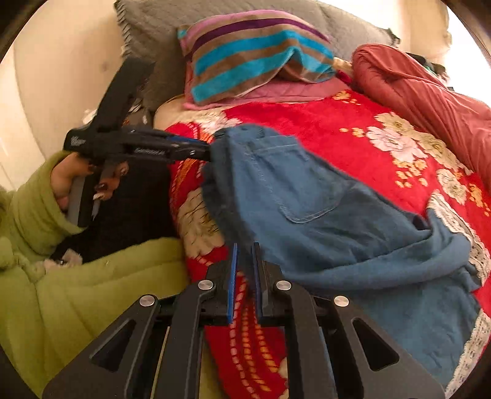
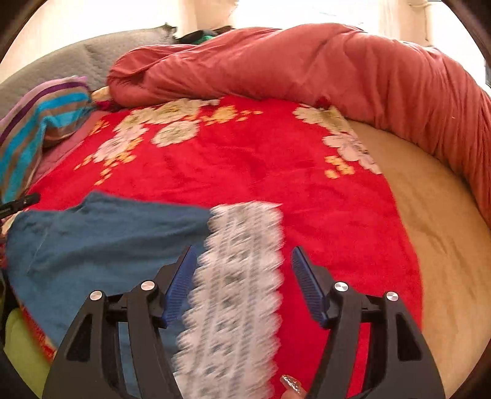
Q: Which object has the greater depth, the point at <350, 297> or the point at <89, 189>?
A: The point at <89, 189>.
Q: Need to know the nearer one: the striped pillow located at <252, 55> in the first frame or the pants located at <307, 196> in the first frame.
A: The pants.
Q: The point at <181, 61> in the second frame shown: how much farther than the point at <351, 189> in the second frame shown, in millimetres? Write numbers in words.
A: Two hundred seventy-eight millimetres.
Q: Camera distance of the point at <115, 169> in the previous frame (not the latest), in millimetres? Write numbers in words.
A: One hundred seventy-two millimetres.
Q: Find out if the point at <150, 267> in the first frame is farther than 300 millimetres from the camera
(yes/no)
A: No.
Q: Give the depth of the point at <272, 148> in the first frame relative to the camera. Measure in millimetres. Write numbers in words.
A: Two hundred twenty-four millimetres.
